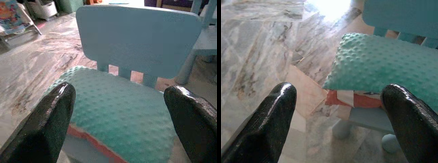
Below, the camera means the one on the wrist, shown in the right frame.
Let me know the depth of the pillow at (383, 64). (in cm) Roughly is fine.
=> I'd estimate 39 centimetres.
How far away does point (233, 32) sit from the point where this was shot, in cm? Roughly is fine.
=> I'd say 115 centimetres.
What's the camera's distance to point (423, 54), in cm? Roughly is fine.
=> Roughly 41 centimetres.
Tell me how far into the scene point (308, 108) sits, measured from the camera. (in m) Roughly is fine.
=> That's 0.83 metres.
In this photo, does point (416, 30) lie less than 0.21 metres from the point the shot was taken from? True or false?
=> False.
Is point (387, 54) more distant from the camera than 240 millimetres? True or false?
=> True.
